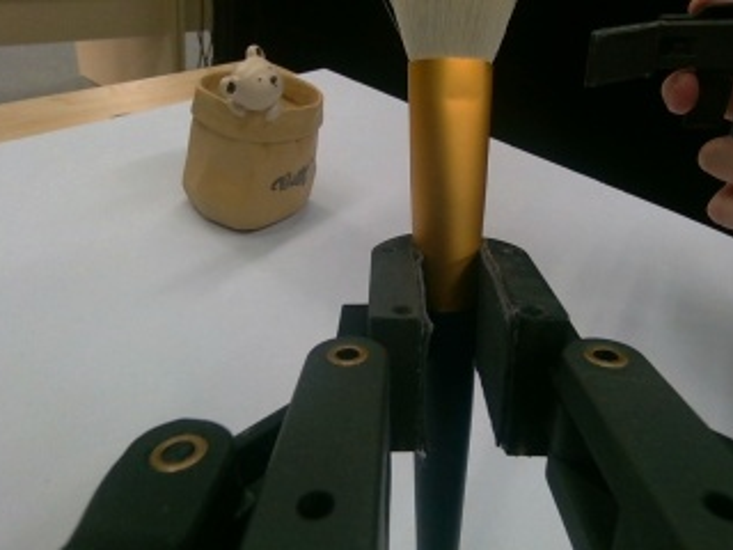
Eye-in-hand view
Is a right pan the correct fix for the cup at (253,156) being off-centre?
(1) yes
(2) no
2
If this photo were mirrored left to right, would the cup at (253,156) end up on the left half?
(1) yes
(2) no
2
